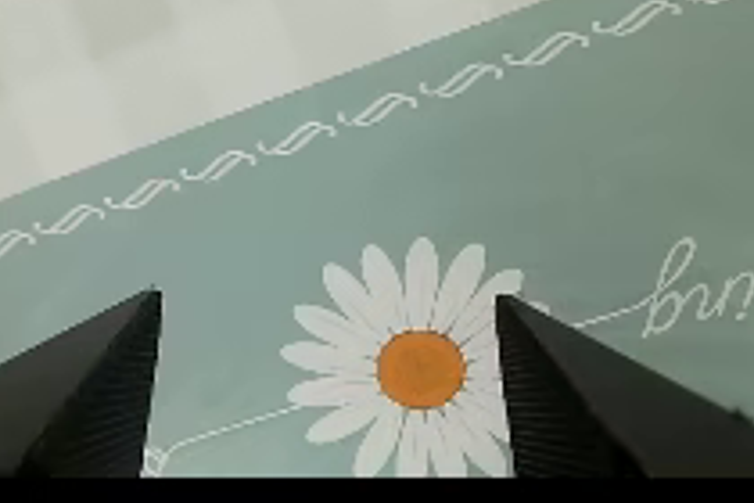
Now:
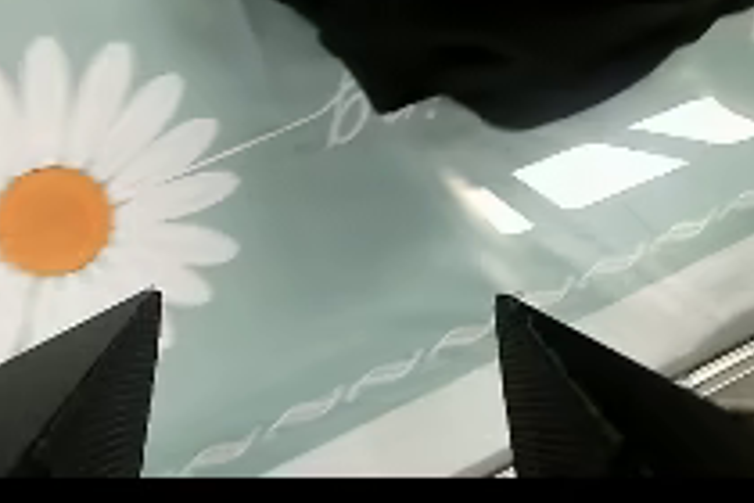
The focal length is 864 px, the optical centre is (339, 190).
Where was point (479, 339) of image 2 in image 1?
out of view
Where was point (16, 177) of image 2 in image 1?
[396, 335]
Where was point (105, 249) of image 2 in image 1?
[458, 394]
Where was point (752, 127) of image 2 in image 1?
out of view
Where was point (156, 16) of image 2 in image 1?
[506, 224]
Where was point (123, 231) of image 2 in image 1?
[471, 383]
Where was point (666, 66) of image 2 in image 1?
out of view
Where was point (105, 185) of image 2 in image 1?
[460, 347]
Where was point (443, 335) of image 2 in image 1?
out of view
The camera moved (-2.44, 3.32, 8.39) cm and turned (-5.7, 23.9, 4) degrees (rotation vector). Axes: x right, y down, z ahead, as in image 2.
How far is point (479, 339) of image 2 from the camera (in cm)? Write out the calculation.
In image 1: out of view, so can't triangulate
Estimated depth: about 35.1 cm
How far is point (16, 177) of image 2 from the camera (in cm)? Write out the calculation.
In image 1: (396, 335)
Lens distortion: small
With the camera's turn undone = (396, 335) rotated by (5.7, -23.9, -4) degrees = (32, 261)
Disparity in y = 261 - 177 = 84 px
Pixels from centre = 261 - 190 = 71 px
Depth = (focal length * move down - pixels from centre * move ahead) / disparity = (864 * 3.32 - 71 * 8.39) / 84 = (2868.48 - 595.69) / 84 = 2272.79 / 84 = 27.1 cm
